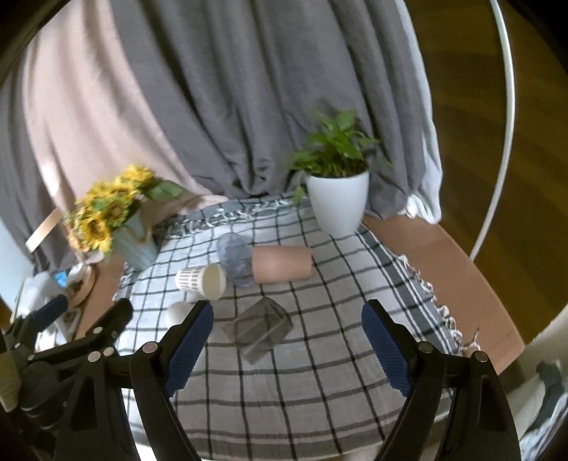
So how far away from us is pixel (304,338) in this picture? 32.9 centimetres
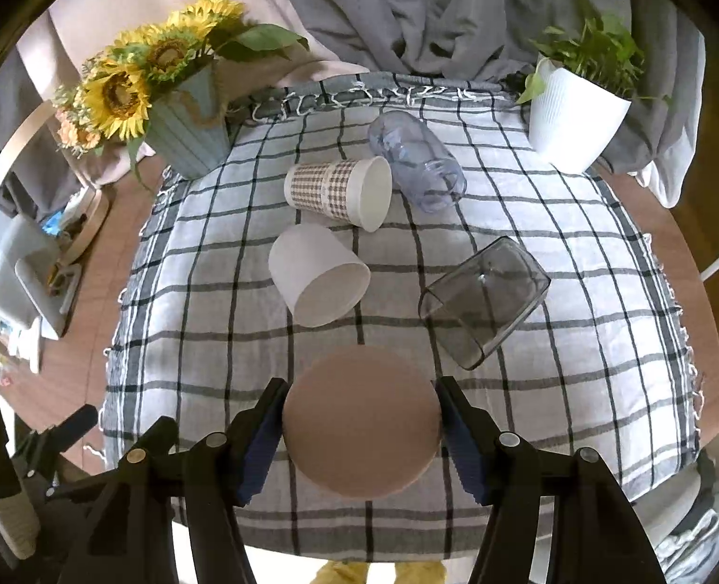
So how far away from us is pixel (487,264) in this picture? 20.2 centimetres
